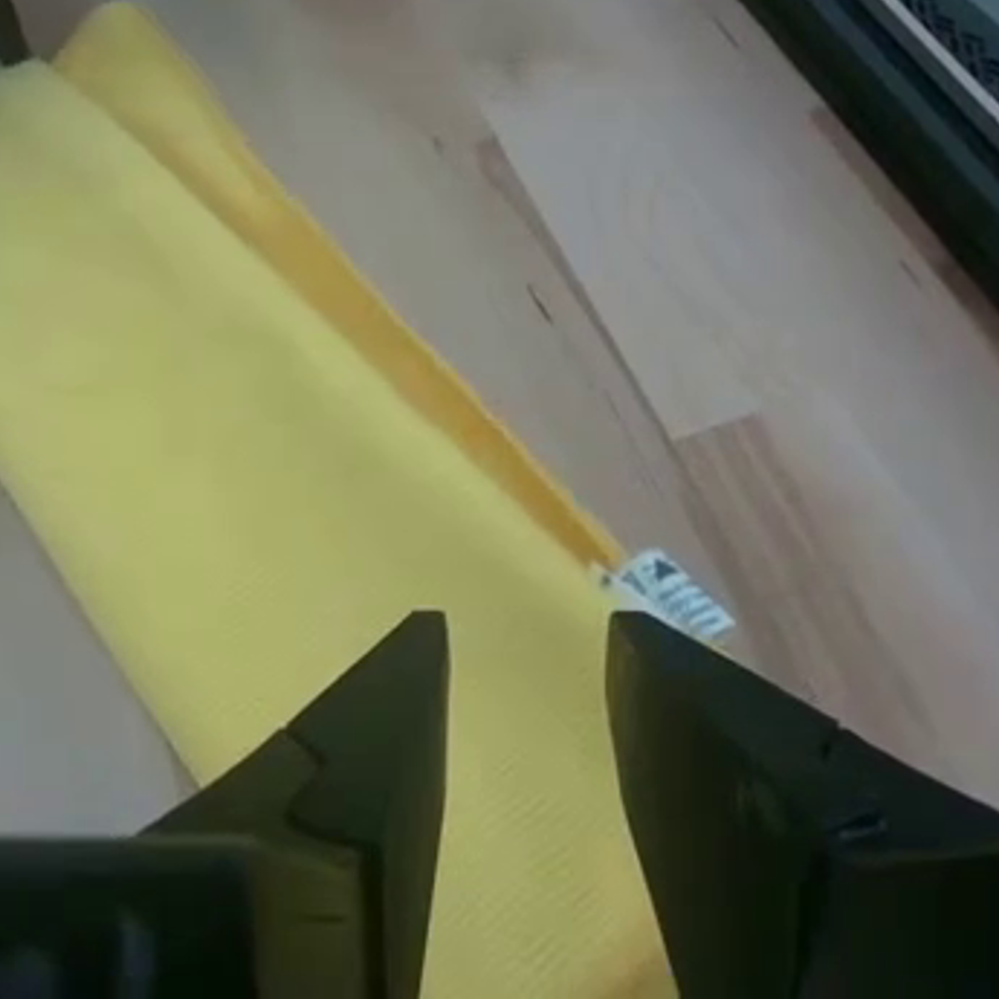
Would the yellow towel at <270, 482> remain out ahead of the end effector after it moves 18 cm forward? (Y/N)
N.

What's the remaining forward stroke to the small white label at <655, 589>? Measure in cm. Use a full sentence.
Along the gripper's pointing direction, the small white label at <655, 589> lies ahead of the fingertips by 8.8 cm.

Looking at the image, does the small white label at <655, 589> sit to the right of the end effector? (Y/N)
Y.

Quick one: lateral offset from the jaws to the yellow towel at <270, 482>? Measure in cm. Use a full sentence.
The sideways correction needed to align the end effector with the yellow towel at <270, 482> is 4.9 cm to the left.

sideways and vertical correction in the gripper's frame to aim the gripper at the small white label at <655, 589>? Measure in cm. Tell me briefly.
Move 3.7 cm to the right and 3.8 cm down.

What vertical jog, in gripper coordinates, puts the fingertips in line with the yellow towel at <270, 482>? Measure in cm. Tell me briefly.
Go 2.0 cm down.

